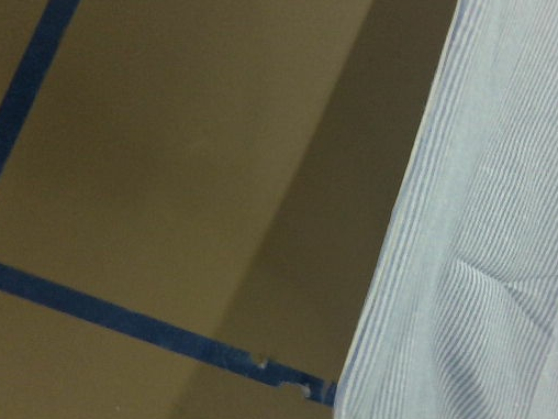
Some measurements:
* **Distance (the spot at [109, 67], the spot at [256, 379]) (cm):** 13.8
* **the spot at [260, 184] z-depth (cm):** 21.1
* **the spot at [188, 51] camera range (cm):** 20.4
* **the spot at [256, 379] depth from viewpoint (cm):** 21.5
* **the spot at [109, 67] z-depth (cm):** 20.0
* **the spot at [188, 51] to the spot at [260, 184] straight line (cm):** 6.0
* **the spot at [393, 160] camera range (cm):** 21.8
